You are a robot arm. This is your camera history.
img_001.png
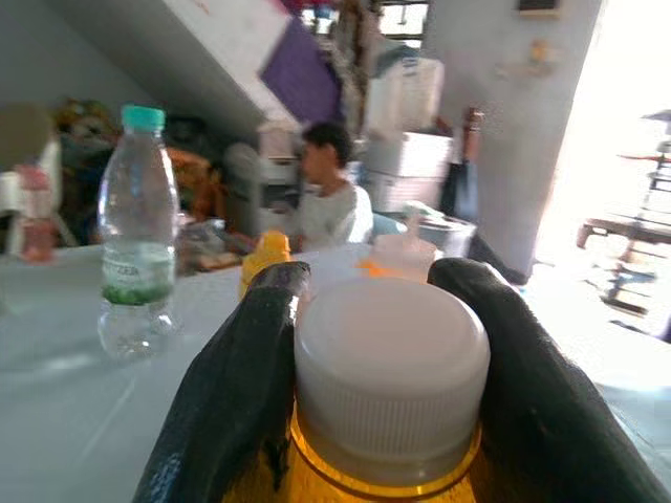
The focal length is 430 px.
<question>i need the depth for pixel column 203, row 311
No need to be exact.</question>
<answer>47 centimeters</answer>
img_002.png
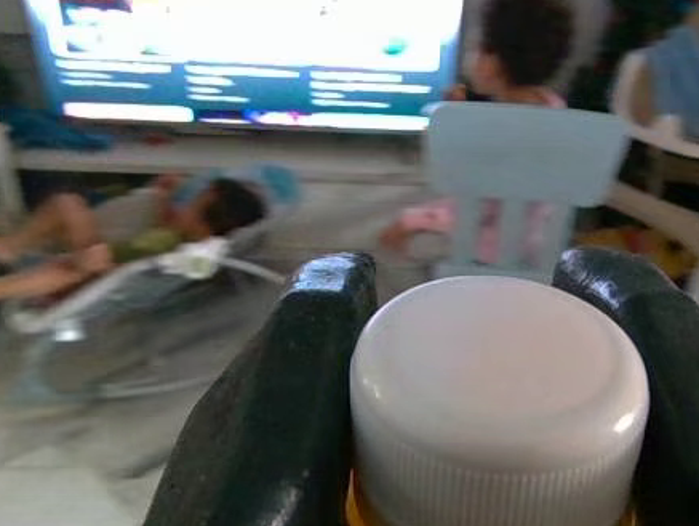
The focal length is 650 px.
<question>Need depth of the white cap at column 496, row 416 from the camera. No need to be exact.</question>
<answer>6 centimeters</answer>
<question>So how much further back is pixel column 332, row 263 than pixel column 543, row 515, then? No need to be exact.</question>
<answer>3 centimeters</answer>
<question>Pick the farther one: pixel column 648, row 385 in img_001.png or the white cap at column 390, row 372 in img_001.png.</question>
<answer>Pixel column 648, row 385 in img_001.png</answer>
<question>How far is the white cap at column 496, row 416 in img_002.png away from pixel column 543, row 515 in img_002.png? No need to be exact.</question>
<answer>1 centimeter</answer>
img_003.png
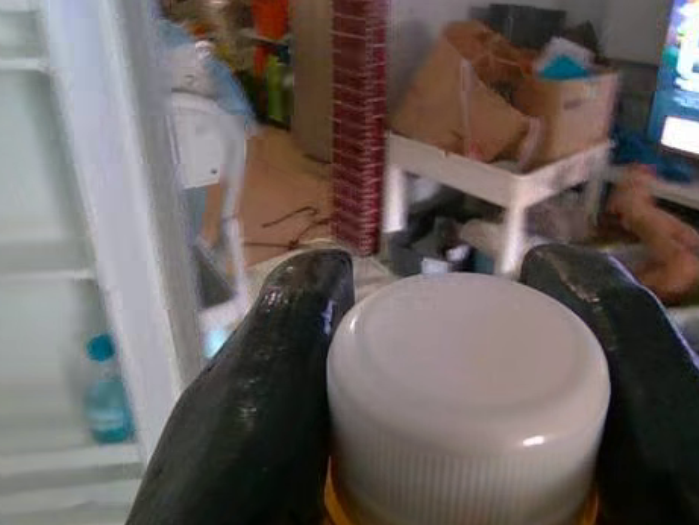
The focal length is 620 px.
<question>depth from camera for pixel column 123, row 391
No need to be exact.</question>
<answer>70 centimeters</answer>
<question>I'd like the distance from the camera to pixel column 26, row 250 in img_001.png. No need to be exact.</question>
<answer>117 centimeters</answer>
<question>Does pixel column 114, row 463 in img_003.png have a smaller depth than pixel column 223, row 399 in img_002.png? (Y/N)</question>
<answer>N</answer>
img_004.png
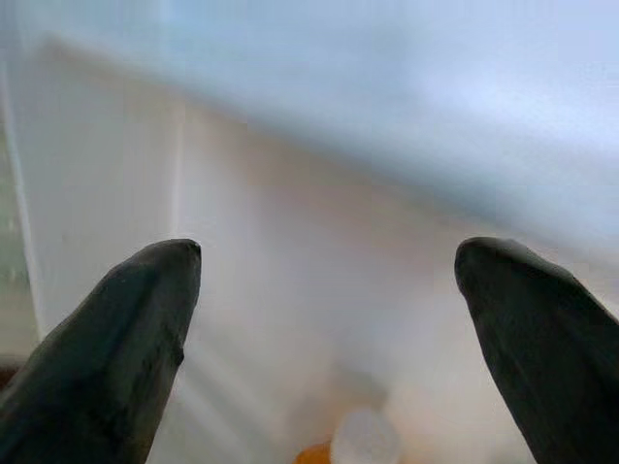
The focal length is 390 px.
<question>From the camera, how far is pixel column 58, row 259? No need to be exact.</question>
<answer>22 centimeters</answer>
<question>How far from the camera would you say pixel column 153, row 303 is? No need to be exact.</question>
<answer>7 centimeters</answer>
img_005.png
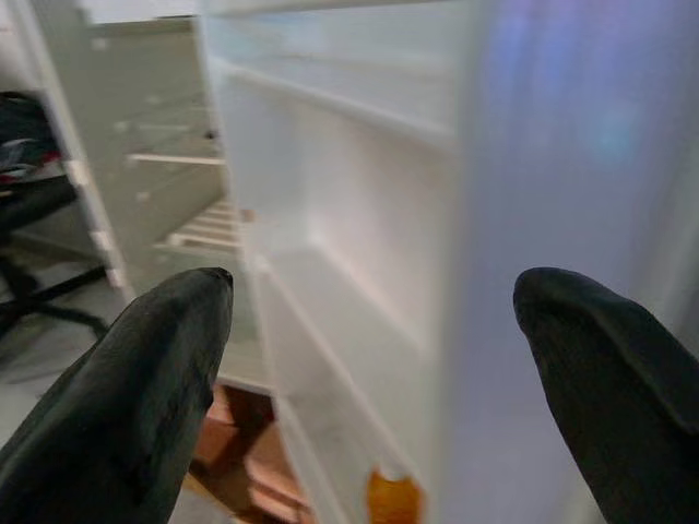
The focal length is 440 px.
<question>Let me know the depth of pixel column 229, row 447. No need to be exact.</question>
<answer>92 centimeters</answer>
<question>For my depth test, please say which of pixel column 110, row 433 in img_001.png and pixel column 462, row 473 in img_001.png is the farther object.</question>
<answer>Pixel column 110, row 433 in img_001.png</answer>
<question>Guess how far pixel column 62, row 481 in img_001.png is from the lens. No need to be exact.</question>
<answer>25 centimeters</answer>
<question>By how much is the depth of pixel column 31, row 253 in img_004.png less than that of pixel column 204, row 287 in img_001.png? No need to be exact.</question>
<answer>31 centimeters</answer>
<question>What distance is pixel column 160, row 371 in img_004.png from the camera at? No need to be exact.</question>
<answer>7 centimeters</answer>
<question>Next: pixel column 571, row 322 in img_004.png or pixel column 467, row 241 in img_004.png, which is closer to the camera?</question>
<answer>Pixel column 571, row 322 in img_004.png</answer>
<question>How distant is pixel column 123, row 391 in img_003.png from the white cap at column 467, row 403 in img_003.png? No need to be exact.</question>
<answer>70 centimeters</answer>
